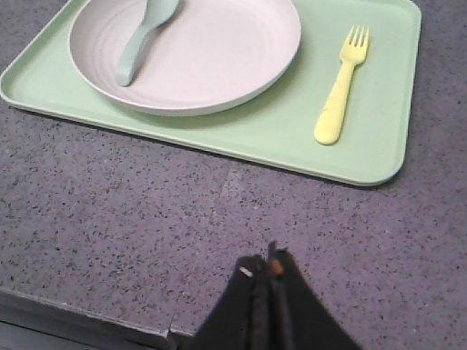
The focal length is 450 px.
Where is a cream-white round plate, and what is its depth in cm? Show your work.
Pixel: (230, 38)
Endpoints: (68, 40), (299, 40)
Size in pixels = 299 − 68 = 231 px
Actual size ≈ 21.9 cm
Depth = focal length × actual size ÷ size in pixels = 450 × 21.9 ÷ 231 = 42.7 cm
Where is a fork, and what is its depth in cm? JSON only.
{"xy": [354, 49], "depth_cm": 45.4}
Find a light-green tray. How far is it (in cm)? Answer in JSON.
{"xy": [267, 131], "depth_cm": 39.6}
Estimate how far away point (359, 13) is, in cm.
49.6
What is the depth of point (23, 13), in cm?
49.8
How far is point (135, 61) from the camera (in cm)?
43.2
